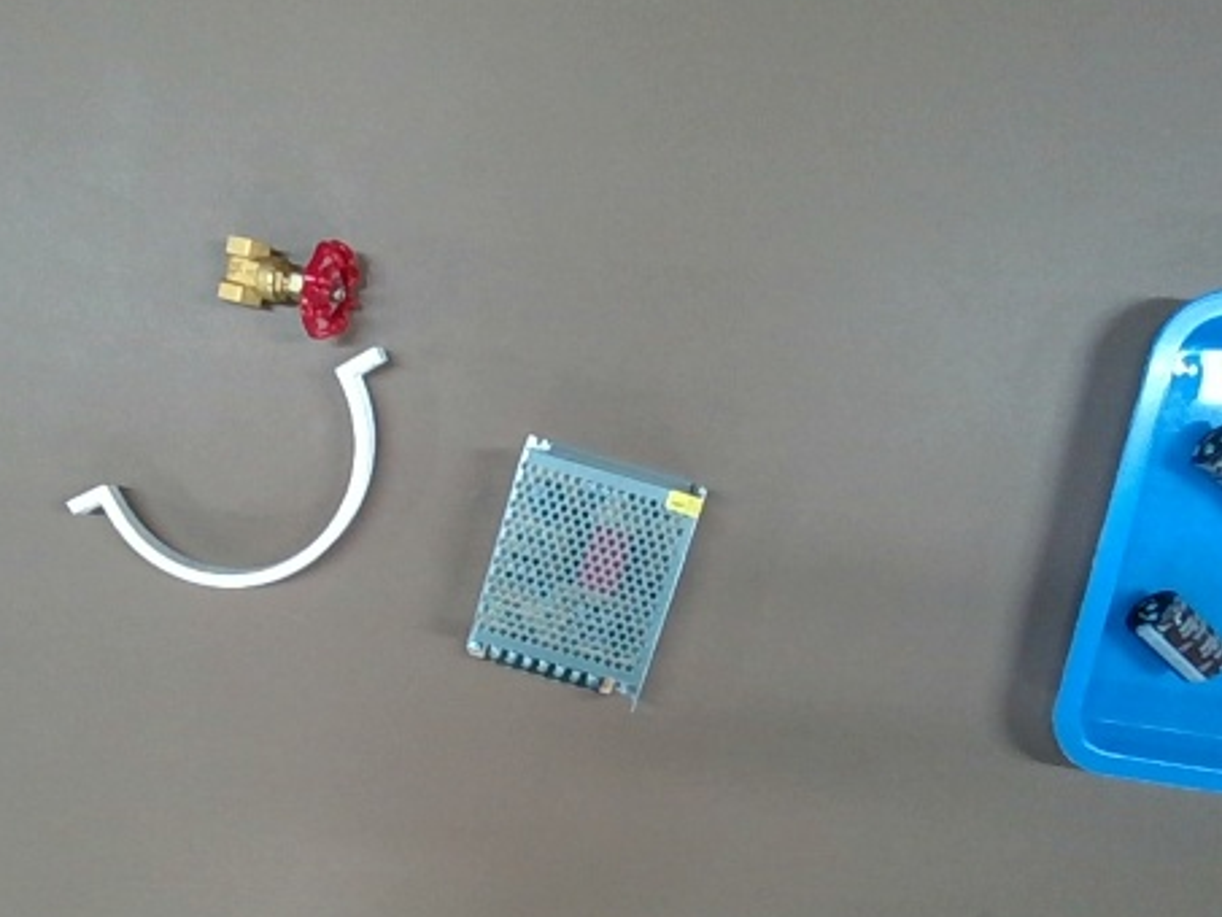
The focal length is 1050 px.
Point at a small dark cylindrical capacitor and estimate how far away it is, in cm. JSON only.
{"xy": [1164, 618], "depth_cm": 56.8}
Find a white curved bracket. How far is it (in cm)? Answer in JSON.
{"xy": [103, 497], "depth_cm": 58.7}
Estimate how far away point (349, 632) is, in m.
0.620
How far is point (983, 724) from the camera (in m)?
0.612
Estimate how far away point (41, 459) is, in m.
0.609
